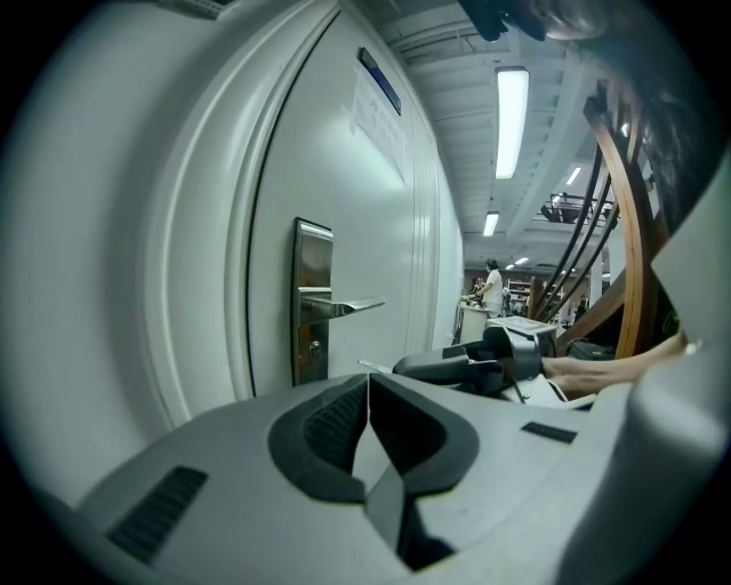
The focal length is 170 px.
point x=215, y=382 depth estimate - 13.6 cm
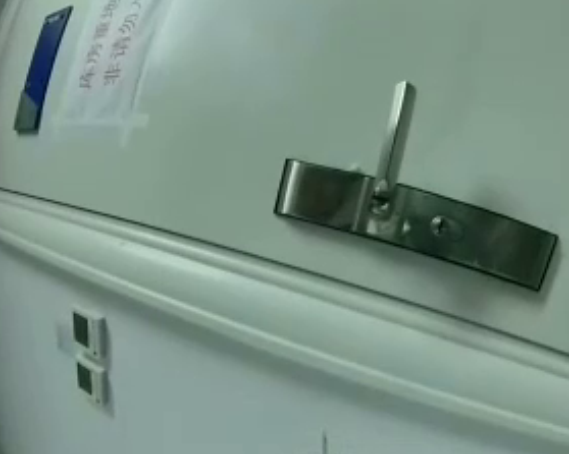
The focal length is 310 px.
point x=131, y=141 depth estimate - 47.6 cm
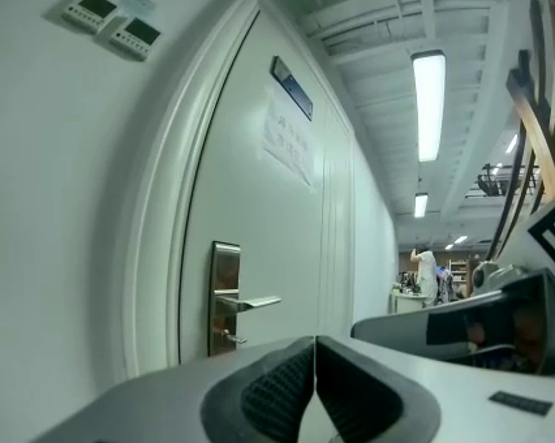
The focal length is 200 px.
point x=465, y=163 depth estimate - 172.2 cm
